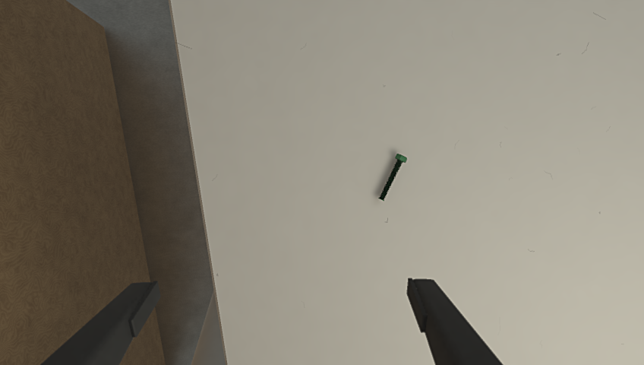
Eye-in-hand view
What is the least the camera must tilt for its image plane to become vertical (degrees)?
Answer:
78°.
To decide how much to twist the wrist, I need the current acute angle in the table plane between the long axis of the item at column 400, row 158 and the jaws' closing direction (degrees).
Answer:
64°.
